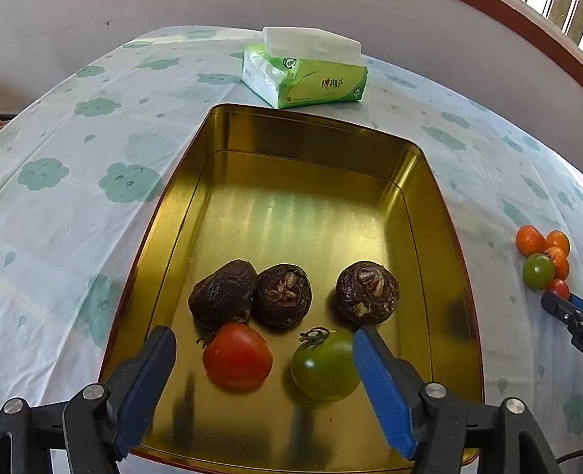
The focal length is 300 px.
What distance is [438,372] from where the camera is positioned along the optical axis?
0.524 feet

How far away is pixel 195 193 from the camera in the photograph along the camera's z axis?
22.3cm

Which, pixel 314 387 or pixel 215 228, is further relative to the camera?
pixel 215 228

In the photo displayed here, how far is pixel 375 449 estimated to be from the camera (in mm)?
134

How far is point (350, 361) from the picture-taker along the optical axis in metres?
0.135

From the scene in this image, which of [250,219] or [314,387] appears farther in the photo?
[250,219]

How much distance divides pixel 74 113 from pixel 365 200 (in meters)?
0.346

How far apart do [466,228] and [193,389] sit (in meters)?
0.270

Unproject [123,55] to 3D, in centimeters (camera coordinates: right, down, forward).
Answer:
(-28.4, -32.5, 40.1)

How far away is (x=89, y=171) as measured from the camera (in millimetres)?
222

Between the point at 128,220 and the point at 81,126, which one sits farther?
the point at 81,126

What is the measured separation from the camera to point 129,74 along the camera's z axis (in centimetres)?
34.9

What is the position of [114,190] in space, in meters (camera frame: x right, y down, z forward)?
(-0.142, -0.039, 0.212)

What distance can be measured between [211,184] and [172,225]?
0.214ft

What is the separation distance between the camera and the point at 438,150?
34.3cm

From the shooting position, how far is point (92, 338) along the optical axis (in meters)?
0.142

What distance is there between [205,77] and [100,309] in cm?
33.3

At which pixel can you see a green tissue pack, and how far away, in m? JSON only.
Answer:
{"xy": [305, 74], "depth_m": 0.302}
